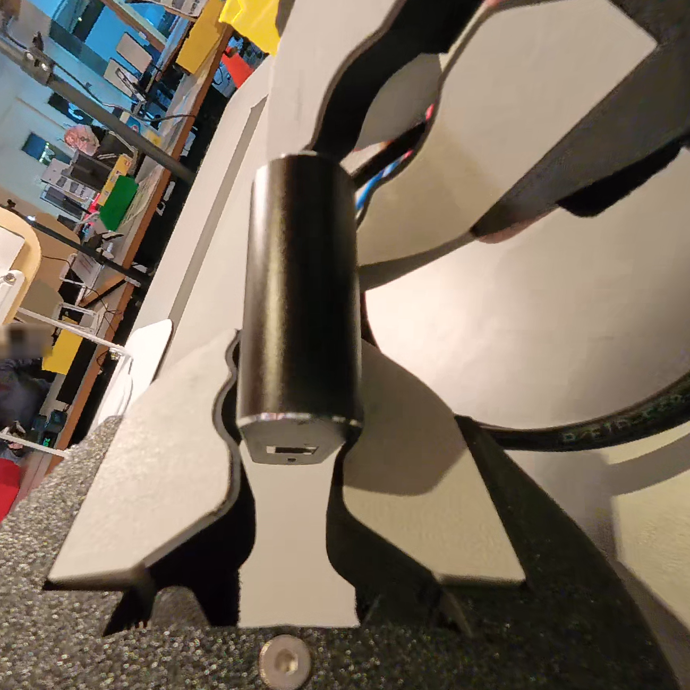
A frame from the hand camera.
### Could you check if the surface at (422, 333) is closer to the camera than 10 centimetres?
No.

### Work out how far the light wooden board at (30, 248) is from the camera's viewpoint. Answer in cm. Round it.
~46 centimetres.

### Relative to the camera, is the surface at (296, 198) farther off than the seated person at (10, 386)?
No.

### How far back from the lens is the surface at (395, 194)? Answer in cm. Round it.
~11 centimetres.

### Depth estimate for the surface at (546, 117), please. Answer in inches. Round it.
~4 inches.

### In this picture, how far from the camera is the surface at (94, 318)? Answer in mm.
~1737 millimetres.

